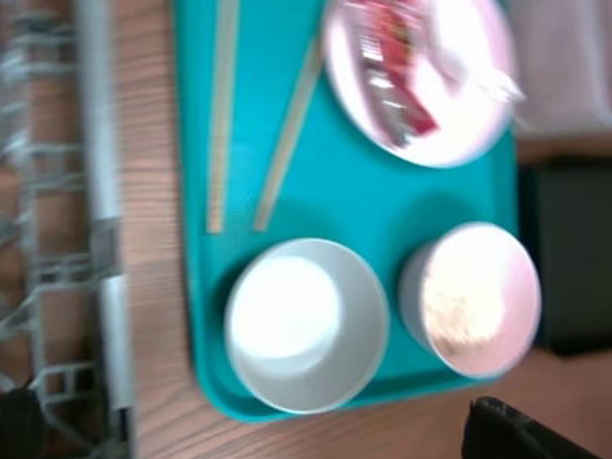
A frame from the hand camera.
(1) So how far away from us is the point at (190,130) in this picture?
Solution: 34.3 centimeters
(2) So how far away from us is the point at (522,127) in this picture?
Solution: 47.9 centimeters
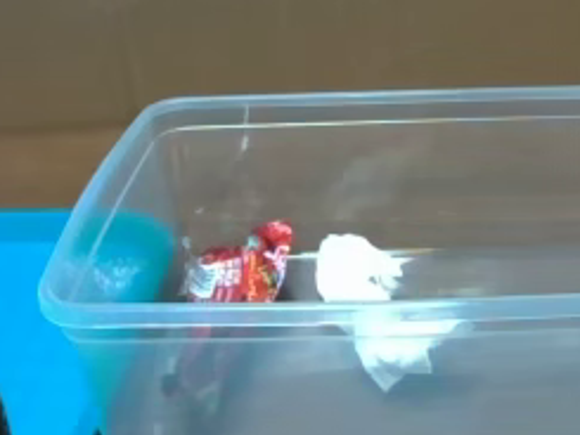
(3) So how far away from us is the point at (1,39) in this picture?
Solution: 61.3 centimeters
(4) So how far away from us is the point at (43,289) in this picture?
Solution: 28.3 centimeters
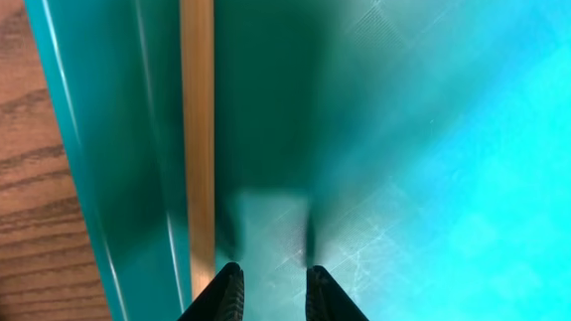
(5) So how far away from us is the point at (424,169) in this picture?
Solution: 9.3 centimeters
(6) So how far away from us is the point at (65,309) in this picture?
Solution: 11.7 centimeters
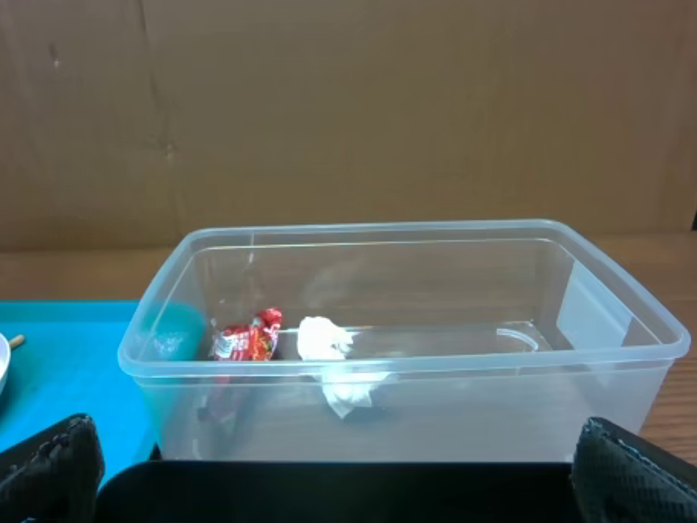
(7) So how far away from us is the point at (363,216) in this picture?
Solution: 62.2 centimeters
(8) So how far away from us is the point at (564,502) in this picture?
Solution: 26.1 centimeters
